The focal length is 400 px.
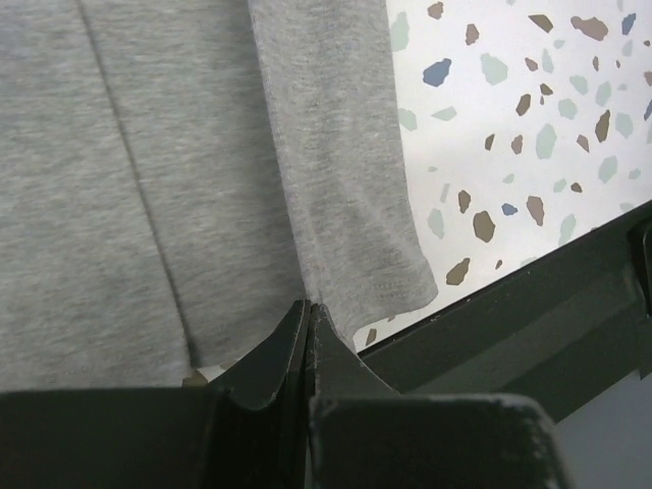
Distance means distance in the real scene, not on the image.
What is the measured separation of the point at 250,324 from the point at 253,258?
0.103 ft

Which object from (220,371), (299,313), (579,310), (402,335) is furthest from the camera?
(579,310)

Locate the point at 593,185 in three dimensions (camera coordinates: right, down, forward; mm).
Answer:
(170, -40, 256)

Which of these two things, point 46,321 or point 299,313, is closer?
point 299,313

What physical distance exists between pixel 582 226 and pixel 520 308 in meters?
0.07

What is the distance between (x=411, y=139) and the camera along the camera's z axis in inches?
8.06

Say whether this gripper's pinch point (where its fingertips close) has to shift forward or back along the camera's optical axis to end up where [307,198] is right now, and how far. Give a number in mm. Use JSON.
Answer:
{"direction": "forward", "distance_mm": 32}

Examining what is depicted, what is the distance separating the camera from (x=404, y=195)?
20.2 cm

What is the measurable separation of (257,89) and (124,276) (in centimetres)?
9.9

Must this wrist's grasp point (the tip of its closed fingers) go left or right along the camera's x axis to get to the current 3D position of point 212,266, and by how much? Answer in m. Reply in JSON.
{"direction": "left", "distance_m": 0.046}

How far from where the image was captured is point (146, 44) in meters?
0.16

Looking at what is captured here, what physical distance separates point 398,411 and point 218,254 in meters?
0.16

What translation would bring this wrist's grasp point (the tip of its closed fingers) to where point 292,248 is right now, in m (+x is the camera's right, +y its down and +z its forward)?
(-0.011, -0.024, 0.041)

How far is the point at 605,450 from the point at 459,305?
0.615 ft

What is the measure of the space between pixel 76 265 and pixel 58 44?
8.4 centimetres

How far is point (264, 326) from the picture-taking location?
0.621ft

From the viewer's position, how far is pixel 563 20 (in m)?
0.23

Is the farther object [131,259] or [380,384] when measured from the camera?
[131,259]

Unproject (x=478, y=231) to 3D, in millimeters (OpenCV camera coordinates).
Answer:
(84, -9, 227)

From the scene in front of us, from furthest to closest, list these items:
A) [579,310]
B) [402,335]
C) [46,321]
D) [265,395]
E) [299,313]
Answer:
1. [579,310]
2. [402,335]
3. [46,321]
4. [299,313]
5. [265,395]

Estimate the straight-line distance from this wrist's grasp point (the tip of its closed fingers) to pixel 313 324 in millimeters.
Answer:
28

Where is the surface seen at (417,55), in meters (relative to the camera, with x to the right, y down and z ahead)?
(0.043, -0.098, 0.200)

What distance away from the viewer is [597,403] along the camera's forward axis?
0.917 feet

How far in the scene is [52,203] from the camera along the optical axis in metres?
0.15

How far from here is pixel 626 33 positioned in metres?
0.25

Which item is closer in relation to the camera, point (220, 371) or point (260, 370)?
point (260, 370)

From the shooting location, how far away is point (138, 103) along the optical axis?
0.16 m
